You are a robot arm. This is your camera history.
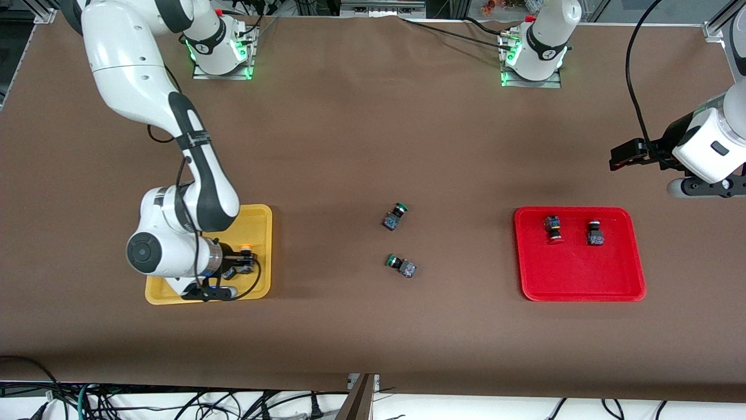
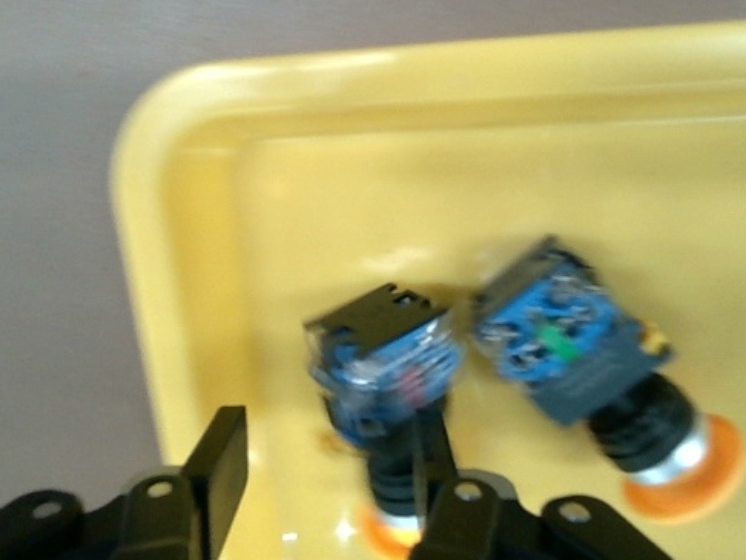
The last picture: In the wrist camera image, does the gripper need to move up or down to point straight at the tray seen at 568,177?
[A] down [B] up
[B] up
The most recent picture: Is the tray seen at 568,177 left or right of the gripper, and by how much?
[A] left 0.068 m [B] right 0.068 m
[B] right 0.068 m
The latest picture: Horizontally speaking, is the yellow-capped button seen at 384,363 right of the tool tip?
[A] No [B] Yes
[B] Yes
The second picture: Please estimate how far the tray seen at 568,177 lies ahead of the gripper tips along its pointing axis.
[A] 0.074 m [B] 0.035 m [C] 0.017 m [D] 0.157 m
[C] 0.017 m
